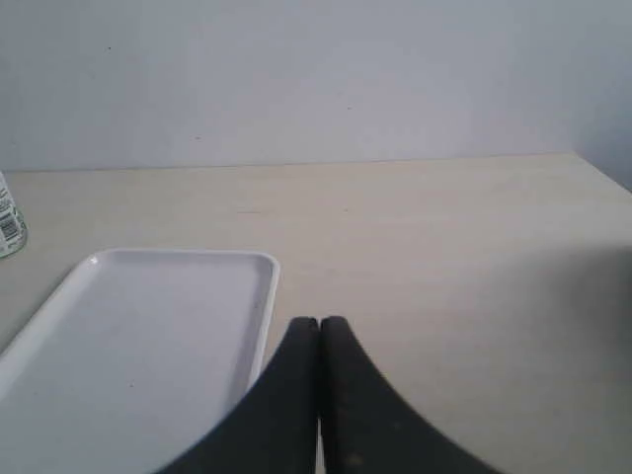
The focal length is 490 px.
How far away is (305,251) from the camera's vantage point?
0.50 m

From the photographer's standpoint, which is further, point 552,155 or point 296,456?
point 552,155

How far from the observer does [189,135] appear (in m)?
0.66

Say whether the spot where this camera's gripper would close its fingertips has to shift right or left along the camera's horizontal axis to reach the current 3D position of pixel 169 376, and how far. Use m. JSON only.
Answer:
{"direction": "left", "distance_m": 0.107}

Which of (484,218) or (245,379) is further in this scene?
(484,218)

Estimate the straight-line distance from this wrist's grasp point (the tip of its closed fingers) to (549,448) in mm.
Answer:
260

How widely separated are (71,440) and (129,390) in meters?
0.05

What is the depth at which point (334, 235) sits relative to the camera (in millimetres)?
525

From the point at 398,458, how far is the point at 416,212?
0.52m

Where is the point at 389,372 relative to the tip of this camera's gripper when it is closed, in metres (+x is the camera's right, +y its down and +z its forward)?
(0.054, 0.080, 0.239)

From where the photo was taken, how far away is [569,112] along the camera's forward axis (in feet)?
2.19

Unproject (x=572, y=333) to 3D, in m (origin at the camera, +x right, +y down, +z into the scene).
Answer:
(0.206, 0.092, 0.393)

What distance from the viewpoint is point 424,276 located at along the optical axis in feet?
1.50

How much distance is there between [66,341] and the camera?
1.280ft

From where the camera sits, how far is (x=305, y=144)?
26.62 inches

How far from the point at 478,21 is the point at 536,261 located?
304mm

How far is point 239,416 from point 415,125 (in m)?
0.63

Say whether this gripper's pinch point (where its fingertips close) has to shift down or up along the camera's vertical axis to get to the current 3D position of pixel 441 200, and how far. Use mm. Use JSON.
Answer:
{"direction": "up", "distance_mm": 55}

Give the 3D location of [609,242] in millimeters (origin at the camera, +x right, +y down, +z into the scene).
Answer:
(305, 25, 508)

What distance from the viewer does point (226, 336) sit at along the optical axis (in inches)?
15.47

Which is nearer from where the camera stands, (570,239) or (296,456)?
(296,456)

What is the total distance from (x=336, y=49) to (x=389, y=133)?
0.14 metres

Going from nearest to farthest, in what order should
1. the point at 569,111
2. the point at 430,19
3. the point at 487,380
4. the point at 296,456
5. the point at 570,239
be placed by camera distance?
the point at 296,456
the point at 487,380
the point at 570,239
the point at 430,19
the point at 569,111

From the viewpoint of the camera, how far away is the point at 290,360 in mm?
93

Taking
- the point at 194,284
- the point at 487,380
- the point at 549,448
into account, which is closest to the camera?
the point at 549,448

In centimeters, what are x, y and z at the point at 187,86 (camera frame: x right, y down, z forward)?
(-16.2, -16.9, 62.4)

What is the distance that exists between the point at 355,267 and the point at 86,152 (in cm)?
42.5
